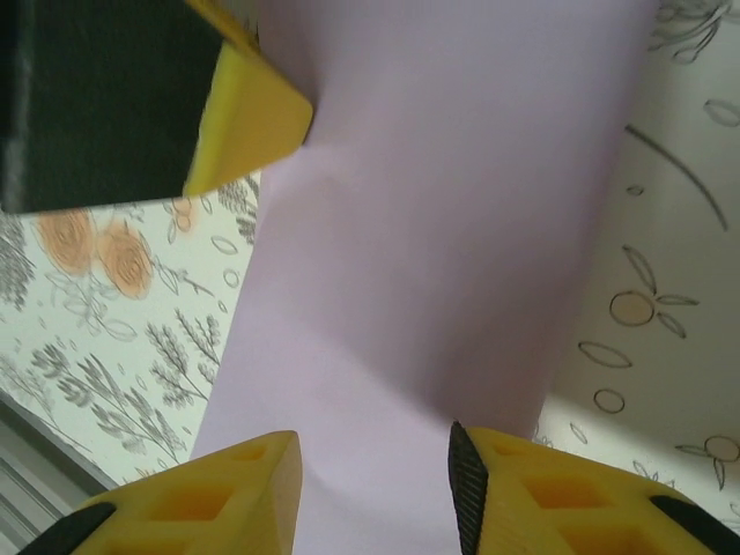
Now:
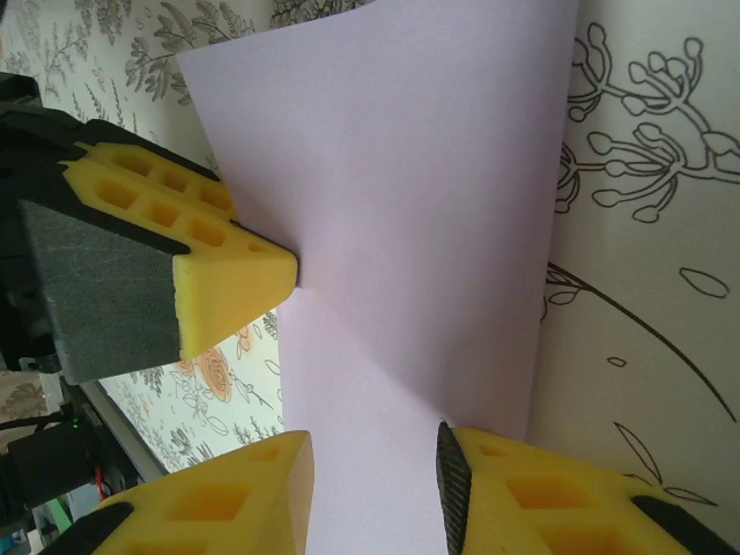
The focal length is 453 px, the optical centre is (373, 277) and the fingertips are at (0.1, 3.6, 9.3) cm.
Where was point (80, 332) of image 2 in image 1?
[56, 133]
